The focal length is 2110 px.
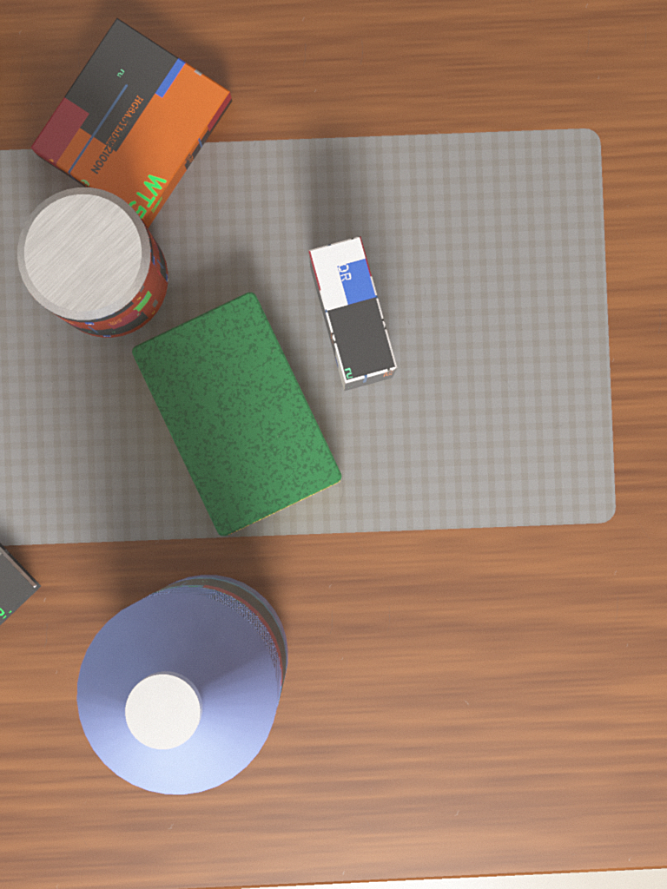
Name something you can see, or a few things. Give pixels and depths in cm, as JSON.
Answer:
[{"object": "box", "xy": [352, 313], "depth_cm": 107.7}, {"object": "sponge", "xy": [236, 414], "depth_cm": 112.3}]

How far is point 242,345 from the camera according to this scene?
1124 mm

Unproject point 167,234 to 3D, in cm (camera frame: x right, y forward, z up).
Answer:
(-9.2, 116.5, 11.6)

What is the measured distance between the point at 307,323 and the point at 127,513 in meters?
0.144

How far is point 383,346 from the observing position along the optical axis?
1.077 metres

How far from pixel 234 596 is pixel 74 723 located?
0.625 feet

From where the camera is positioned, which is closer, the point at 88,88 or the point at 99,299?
the point at 99,299

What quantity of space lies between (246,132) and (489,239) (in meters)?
0.147

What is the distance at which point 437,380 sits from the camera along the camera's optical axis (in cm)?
116.3

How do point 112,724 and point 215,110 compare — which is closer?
point 112,724

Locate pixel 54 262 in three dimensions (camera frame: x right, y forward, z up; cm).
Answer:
(-13.8, 104.3, 9.0)

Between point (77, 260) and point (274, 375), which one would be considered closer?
point (77, 260)

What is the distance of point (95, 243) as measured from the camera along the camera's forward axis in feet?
3.422

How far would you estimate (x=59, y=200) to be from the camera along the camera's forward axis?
1.043m

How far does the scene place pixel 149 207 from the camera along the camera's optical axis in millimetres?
1136

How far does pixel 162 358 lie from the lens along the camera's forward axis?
112.4 centimetres

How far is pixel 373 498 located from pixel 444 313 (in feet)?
0.358

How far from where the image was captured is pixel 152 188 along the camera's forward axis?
1136 mm
